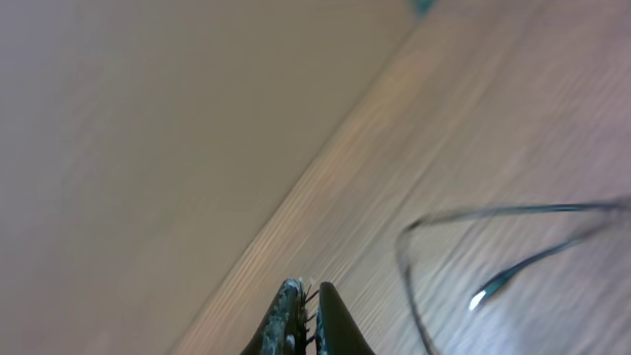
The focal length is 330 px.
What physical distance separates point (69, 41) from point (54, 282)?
26.5cm

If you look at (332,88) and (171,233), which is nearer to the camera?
(171,233)

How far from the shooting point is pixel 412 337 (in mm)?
342

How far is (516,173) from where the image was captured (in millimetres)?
358

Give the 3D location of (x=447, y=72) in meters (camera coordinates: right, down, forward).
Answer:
(0.188, -0.149, 0.470)

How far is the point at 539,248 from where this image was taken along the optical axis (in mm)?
316

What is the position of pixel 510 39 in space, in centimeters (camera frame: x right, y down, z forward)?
(26.0, -18.4, 43.9)

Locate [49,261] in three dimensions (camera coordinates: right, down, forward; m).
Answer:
(-0.293, 0.092, 0.364)

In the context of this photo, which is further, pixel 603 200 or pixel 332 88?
pixel 332 88

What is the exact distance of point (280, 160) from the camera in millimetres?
502

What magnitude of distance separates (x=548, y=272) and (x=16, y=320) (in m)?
0.555

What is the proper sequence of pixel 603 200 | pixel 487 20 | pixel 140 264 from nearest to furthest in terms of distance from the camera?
pixel 603 200, pixel 140 264, pixel 487 20

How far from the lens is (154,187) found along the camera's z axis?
403 mm

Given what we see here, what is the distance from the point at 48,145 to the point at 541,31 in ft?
1.898

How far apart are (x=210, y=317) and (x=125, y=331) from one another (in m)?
0.112

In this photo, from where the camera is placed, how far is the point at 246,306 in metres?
0.476

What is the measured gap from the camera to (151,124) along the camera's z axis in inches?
14.66

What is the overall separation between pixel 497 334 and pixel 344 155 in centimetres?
29.5

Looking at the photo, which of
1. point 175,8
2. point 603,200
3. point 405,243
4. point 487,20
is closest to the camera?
point 603,200

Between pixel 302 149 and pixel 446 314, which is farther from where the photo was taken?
pixel 302 149

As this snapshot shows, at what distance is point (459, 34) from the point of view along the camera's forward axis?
0.489 m

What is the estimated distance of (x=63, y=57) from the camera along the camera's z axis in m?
0.303

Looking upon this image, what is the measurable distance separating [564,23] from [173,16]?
0.462m
